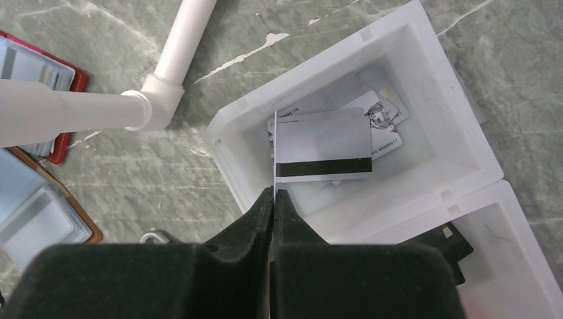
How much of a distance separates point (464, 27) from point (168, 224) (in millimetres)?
328

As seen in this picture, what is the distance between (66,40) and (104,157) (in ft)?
0.41

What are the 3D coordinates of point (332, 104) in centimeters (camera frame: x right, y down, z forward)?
(4.0, -4.7, 25.1)

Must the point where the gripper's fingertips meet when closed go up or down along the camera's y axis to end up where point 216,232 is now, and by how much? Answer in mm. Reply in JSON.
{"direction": "down", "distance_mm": 56}

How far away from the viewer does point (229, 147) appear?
0.23 meters

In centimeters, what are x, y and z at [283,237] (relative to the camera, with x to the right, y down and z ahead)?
(-0.1, 2.3, 8.2)

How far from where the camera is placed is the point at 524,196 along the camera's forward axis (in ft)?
0.80

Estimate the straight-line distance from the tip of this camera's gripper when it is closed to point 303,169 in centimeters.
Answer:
11.3

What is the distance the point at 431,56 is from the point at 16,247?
1.447 feet

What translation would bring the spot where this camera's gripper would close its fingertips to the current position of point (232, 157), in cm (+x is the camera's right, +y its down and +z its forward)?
(-3.8, -1.9, 8.3)

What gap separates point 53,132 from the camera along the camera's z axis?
0.534 ft

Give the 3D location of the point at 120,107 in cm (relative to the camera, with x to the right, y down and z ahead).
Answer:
(-12.1, -3.6, 20.8)

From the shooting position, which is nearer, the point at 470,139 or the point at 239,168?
the point at 470,139

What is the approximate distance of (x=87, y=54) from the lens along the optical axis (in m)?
0.29

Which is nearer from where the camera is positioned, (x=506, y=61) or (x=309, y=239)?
(x=309, y=239)

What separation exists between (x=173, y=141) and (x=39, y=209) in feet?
0.55

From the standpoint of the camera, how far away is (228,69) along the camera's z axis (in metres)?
0.27

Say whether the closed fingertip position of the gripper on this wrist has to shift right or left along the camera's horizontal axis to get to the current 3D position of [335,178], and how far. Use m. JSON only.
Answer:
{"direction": "right", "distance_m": 0.049}

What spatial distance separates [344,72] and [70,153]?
0.29 metres

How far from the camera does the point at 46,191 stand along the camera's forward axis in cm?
30.1

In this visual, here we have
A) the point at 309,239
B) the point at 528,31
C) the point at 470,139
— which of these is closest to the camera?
the point at 309,239

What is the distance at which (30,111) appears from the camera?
14.5 cm

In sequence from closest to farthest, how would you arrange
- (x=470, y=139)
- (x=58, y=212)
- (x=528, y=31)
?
(x=470, y=139) → (x=528, y=31) → (x=58, y=212)

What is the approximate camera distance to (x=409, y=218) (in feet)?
0.60

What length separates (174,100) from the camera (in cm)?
26.0

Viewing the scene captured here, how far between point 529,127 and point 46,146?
453mm
